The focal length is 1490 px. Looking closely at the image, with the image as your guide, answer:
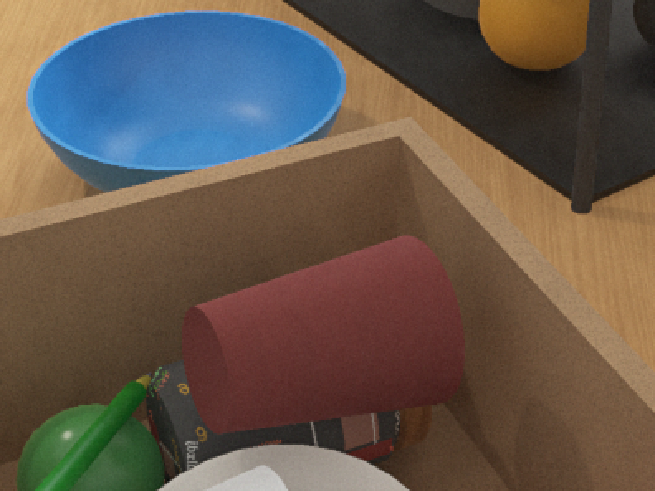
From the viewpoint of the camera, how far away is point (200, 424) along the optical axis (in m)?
0.587

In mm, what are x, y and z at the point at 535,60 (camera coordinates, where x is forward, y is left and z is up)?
(894, -126, 112)

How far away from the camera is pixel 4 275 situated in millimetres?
603

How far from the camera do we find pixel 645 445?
51.4cm

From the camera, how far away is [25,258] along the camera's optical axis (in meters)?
0.603

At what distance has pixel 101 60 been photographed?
2.853 ft

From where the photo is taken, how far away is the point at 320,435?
602 mm

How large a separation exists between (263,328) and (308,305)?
2.0cm

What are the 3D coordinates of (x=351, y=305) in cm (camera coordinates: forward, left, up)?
(54.8, -0.9, -2.2)

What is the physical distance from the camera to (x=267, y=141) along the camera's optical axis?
86.0 centimetres

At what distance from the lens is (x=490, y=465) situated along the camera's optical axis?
64.9 centimetres
